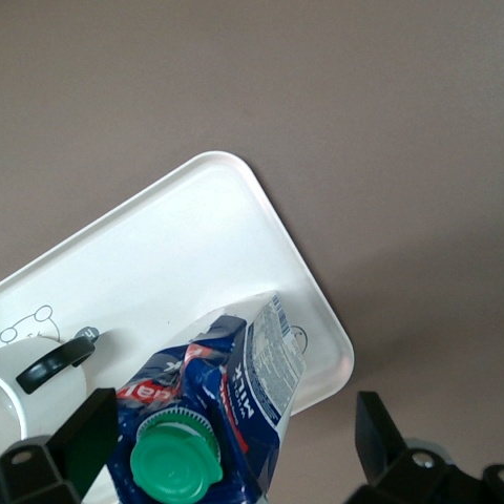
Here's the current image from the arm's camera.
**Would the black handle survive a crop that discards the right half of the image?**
Yes.

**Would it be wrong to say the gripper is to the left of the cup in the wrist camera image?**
Yes.

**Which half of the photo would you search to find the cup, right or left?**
Left.

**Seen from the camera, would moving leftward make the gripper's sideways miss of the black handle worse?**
No.

